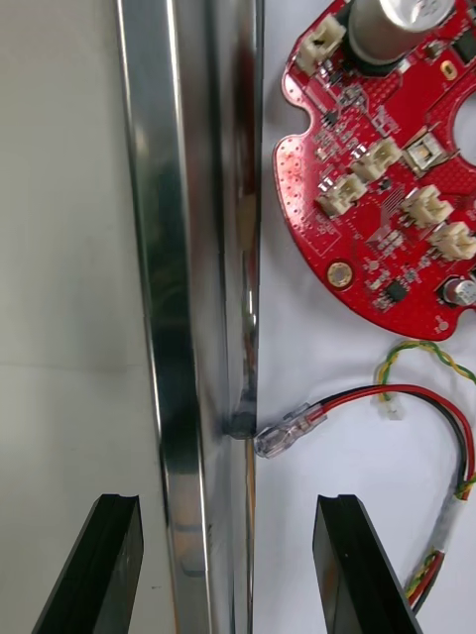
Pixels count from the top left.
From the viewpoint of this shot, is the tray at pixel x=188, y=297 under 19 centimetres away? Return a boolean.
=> True
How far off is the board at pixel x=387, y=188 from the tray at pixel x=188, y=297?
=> 5.3 centimetres.
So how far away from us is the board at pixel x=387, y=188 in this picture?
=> 9.1 centimetres.
